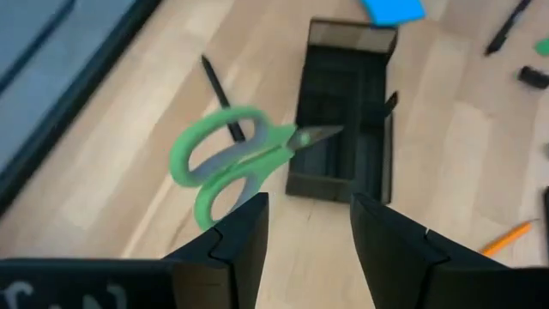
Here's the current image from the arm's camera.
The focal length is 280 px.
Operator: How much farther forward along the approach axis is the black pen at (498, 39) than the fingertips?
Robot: Estimated 30.1 centimetres.
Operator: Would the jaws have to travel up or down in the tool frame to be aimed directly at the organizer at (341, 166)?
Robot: For pointing at the organizer at (341, 166), the required vertical shift in the gripper's frame is down.
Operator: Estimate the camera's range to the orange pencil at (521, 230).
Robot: Approximately 29.1 centimetres.
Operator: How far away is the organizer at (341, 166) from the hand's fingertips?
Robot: It measures 20.9 centimetres.
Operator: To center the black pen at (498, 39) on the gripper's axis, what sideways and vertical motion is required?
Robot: Move the gripper 28.3 centimetres to the right and 7.8 centimetres up.
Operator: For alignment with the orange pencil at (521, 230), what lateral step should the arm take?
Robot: I'd say 24.8 centimetres to the right.
